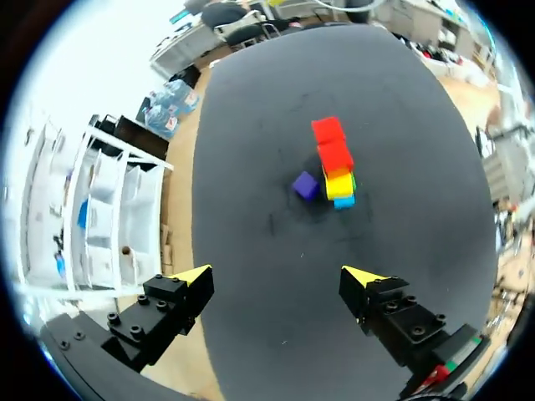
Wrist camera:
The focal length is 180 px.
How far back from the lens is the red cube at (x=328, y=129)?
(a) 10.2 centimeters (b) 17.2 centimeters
b

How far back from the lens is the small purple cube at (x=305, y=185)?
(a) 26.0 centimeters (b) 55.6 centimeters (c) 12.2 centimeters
a

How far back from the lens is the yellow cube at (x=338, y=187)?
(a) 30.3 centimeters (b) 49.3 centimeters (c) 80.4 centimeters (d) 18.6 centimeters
d

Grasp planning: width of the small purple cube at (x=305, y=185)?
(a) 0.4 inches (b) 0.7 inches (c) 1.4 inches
c

